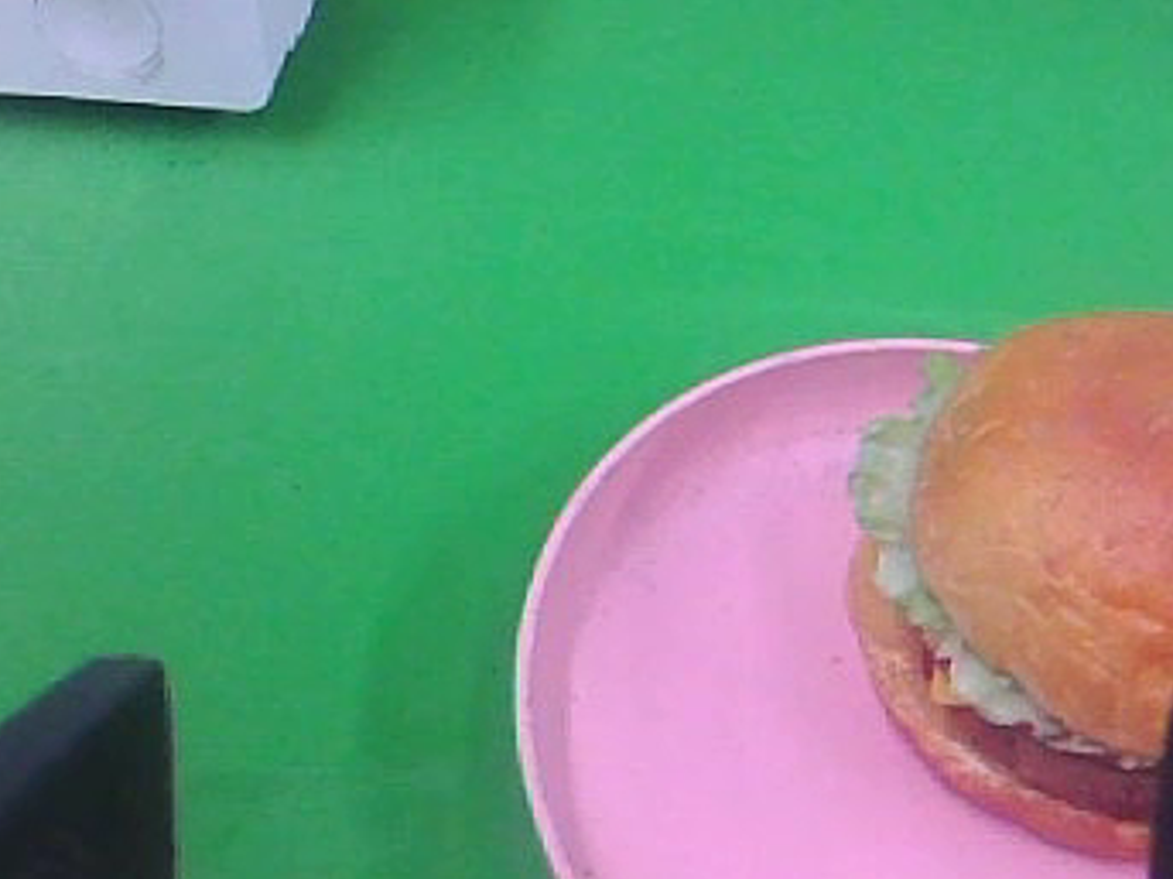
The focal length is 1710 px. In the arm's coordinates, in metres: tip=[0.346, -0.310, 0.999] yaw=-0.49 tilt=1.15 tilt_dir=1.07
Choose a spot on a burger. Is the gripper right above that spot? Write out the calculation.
Burger: at (1143, 531)
Spot straight below the gripper: below the picture
Error right in the picture ≈ 0.093 m
Error up in the picture ≈ 0.140 m
Picture right, in the arm's axes = (cos(yaw), sin(yaw)) = (cos(-0.49), sin(-0.49)) = (0.882, -0.471)
Picture up, in the arm's axes = (-sin(yaw), cos(yaw)) = (0.471, 0.882)
Move = error right * picture right + error up * picture up = 0.093 * (0.882, -0.471) + 0.140 * (0.471, 0.882) = (0.148, 0.080) m
New position = tip + move = (0.346, -0.310) + (0.148, 0.080) = (0.494, -0.230) m
Distance to move = sqrt(0.148^2 + 0.080^2) = 0.168 m
Lined up (within 0.02 m)? 0.168 >= 0.02, so no
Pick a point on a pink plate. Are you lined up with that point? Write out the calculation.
Pink plate: at (719, 750)
Spot straight below the gripper: below the picture
Error right in the picture ≈ 0.015 m
Error up in the picture ≈ 0.145 m
Picture right, in the arm's axes = (cos(yaw), sin(yaw)) = (cos(-0.49), sin(-0.49)) = (0.882, -0.471)
Picture up, in the arm's axes = (-sin(yaw), cos(yaw)) = (0.471, 0.882)
Move = error right * picture right + error up * picture up = 0.015 * (0.882, -0.471) + 0.145 * (0.471, 0.882) = (0.082, 0.121) m
New position = tip + move = (0.346, -0.310) + (0.082, 0.121) = (0.428, -0.189) m
Distance to move = sqrt(0.082^2 + 0.121^2) = 0.146 m
Lined up (within 0.02 m)? 0.146 >= 0.02, so no
